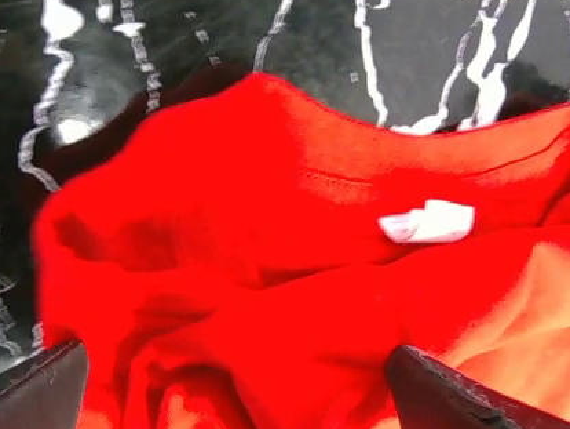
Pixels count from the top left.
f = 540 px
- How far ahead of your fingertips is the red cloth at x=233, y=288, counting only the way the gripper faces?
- About 0.012 metres
